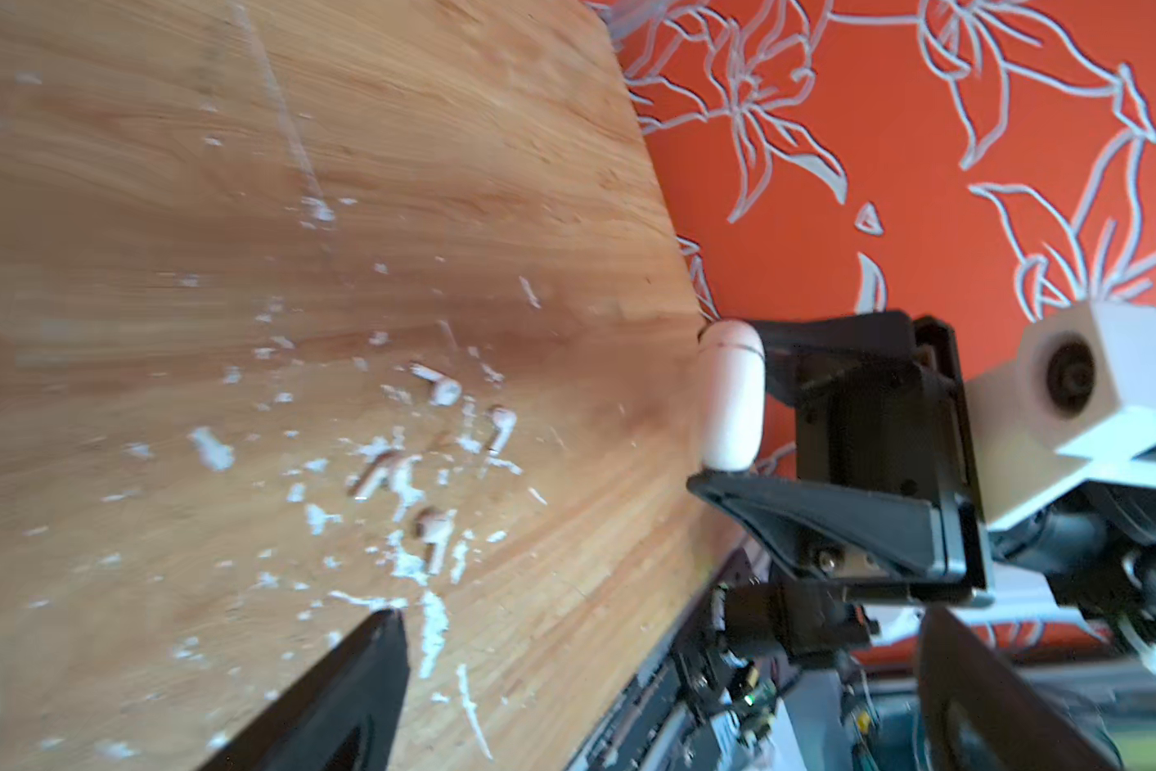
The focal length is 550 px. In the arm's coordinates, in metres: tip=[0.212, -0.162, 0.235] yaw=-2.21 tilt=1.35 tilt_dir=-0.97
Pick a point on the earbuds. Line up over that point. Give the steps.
Earbuds: pixel (501, 424)
Where the gripper would land: (106, 739)
Gap right in the picture ≈ 0.135 m
Gap up in the picture ≈ 0.177 m
Picture right, in the arm's axes = (cos(yaw), sin(yaw)) = (cos(-2.21), sin(-2.21)) = (-0.597, -0.803)
Picture up, in the arm's axes = (-sin(yaw), cos(yaw)) = (0.803, -0.597)
Move = gap right * picture right + gap up * picture up = 0.135 * (-0.597, -0.803) + 0.177 * (0.803, -0.597) = (0.062, -0.214) m
New position = tip + move = (0.212, -0.162) + (0.062, -0.214) = (0.274, -0.376) m
Length of the move = sqrt(0.062^2 + (-0.214)^2) = 0.223 m
Lined up before the move (within 0.02 m)? 0.223 >= 0.02, so no
